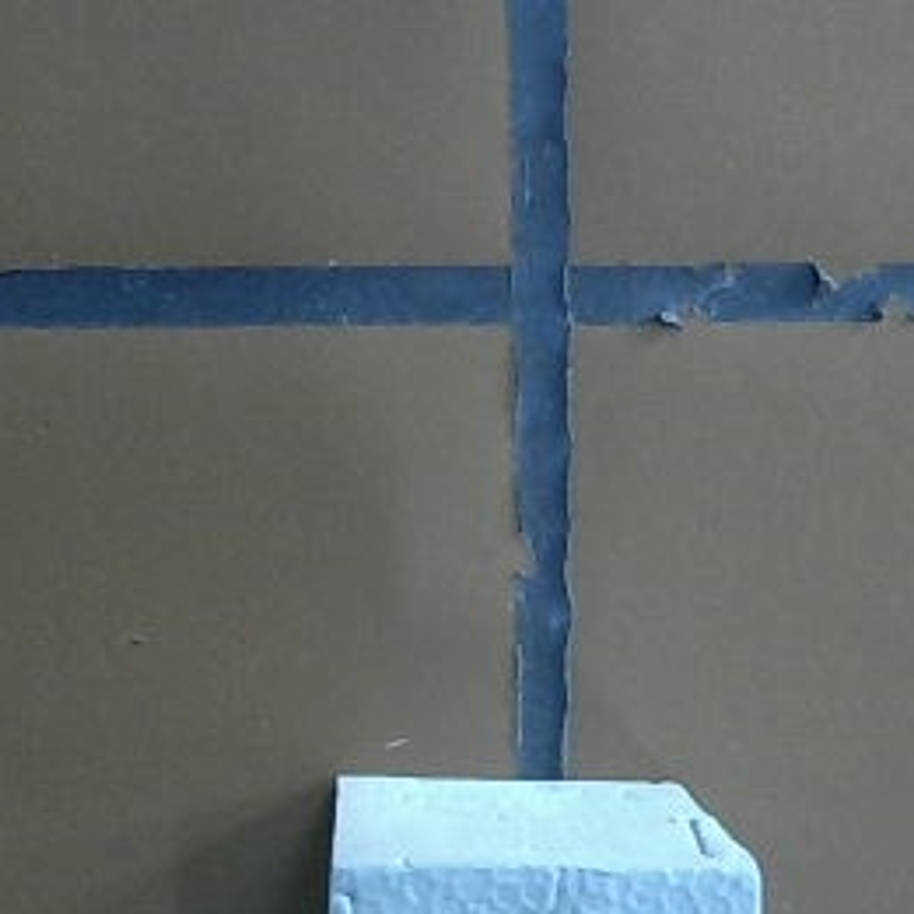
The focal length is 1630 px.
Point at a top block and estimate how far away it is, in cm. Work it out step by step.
Location: (474, 891)
Endpoints: (334, 891), (758, 891)
Size in the image = 758 - 334 = 424 px
Physical size ~ 5.8 cm
Distance = focal length * physical size / size in the image = 1630 * 5.8 / 424 = 22.3 cm
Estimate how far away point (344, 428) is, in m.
0.274
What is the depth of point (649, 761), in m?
0.283
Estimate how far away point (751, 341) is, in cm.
27.7
